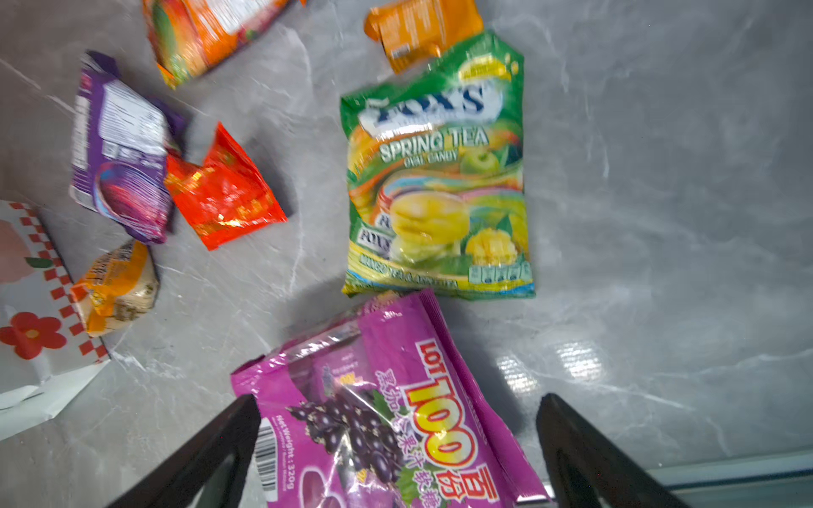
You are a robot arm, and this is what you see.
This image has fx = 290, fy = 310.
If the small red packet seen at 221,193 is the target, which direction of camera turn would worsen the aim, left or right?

right

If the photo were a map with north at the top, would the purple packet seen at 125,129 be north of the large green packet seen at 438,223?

yes

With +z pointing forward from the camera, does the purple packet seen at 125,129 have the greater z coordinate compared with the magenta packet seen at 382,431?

yes

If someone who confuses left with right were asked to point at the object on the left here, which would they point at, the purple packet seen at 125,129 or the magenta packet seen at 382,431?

the magenta packet

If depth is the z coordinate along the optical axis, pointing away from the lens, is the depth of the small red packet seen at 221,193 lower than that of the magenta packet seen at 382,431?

no

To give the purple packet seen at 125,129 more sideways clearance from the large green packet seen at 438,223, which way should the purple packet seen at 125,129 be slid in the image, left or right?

left

